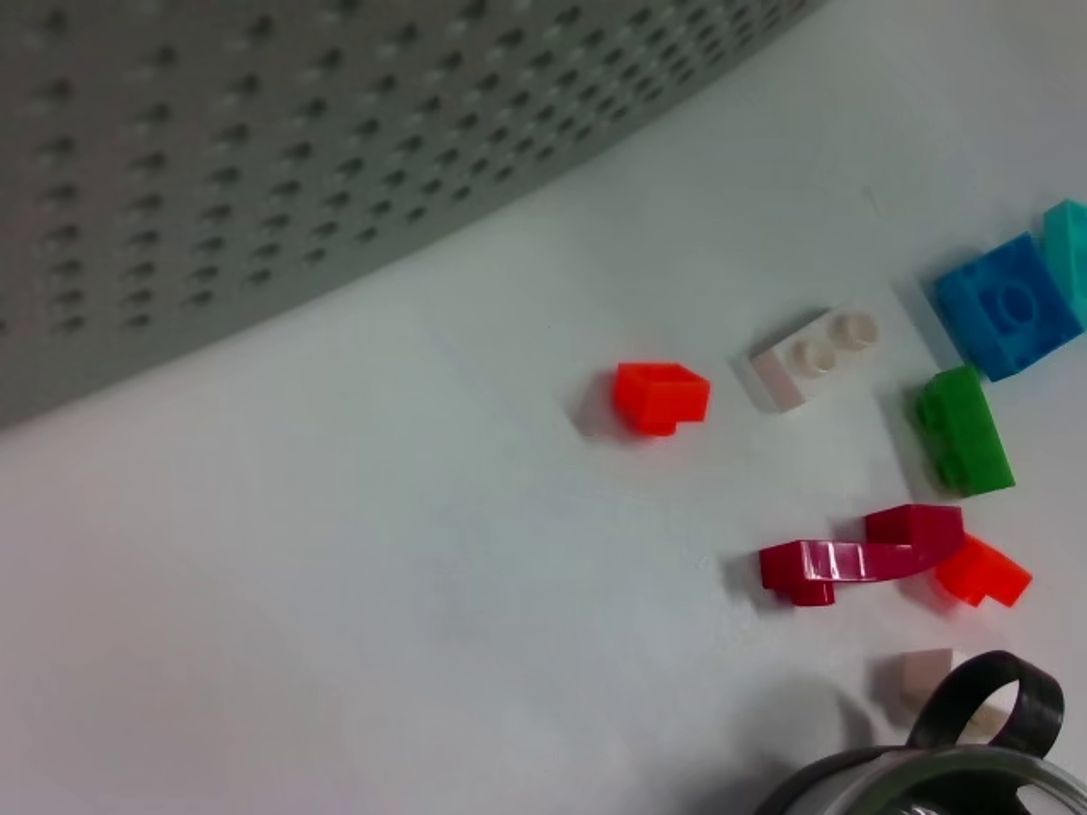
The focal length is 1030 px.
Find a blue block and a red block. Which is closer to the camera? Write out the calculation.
Blue block: at (1006, 309), depth ~ 27.6 cm
Red block: at (654, 394), depth ~ 22.2 cm
Depths: 22.2 < 27.6
Closer: red block
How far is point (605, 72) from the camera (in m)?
0.18
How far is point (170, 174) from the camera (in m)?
0.12
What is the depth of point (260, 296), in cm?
18.2
